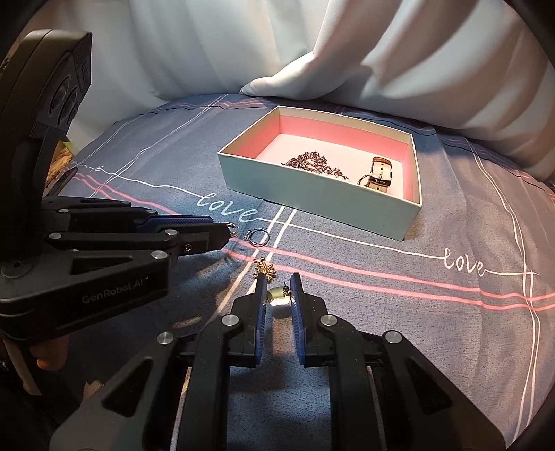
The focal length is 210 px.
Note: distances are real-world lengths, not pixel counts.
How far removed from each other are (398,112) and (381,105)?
0.038 metres

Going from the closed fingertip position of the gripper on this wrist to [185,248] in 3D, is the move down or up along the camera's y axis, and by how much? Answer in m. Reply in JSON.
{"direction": "up", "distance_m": 0.023}

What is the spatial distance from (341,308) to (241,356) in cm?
10.2

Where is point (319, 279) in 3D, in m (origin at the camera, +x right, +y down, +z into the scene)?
(0.034, 0.043, 0.161)

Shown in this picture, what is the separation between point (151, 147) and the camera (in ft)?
1.136

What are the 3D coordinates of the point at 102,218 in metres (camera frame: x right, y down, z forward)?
(-0.105, -0.004, 0.097)

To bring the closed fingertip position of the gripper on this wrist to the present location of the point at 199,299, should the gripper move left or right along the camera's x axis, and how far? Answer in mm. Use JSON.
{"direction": "left", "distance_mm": 61}

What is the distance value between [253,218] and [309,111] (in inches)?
7.17

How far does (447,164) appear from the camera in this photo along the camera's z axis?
0.234 m

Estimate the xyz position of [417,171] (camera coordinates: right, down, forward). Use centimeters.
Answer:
(13.9, -5.3, 17.3)

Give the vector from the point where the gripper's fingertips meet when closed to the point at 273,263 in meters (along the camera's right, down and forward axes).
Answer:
(-0.004, -0.004, 0.046)

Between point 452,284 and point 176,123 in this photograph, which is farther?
point 176,123

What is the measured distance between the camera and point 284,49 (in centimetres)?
36.0

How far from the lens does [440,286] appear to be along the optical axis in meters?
0.137

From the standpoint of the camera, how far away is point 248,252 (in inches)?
7.26

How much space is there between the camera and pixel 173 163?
0.288 meters

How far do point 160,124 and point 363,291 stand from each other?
1.816 ft

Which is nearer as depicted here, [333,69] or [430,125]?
[333,69]

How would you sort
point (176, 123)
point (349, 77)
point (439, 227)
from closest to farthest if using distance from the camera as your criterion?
point (439, 227) → point (349, 77) → point (176, 123)

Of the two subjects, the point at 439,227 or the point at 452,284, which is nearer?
the point at 452,284

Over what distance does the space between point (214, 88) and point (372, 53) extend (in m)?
0.453

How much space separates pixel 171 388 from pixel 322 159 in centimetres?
27.5

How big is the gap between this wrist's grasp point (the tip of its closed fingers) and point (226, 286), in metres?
0.053

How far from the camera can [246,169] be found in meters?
0.207

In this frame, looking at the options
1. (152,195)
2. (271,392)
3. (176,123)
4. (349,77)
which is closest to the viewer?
(271,392)

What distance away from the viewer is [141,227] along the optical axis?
11.3cm

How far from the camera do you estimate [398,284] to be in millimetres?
147
